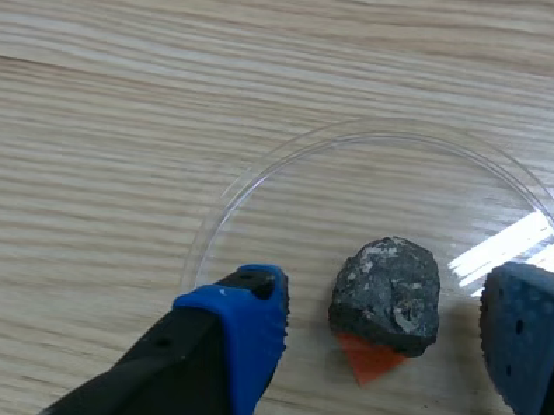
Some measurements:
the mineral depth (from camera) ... 112 millimeters
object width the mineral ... 22 millimeters
